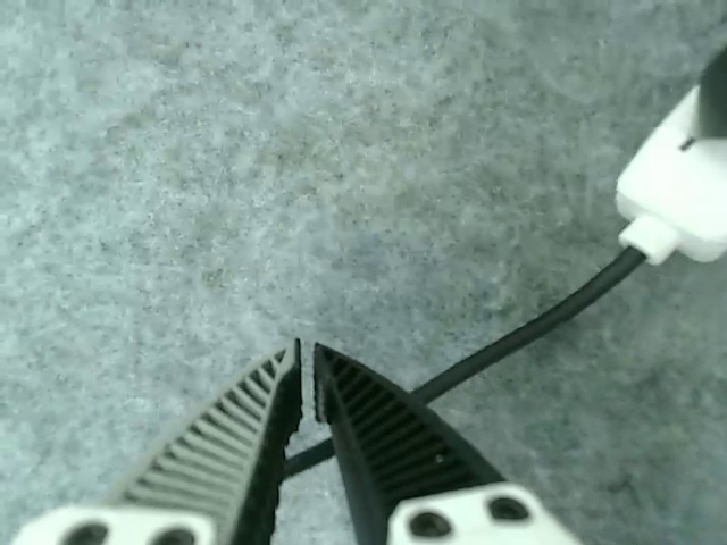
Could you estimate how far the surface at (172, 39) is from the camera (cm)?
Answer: 13.2 cm
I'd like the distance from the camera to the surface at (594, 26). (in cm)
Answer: 12.0 cm
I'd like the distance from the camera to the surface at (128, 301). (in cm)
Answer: 13.5 cm
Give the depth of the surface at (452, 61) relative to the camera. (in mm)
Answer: 124 mm
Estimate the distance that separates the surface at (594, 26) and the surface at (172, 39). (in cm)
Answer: 10.3 cm
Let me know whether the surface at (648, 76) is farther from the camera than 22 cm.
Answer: no
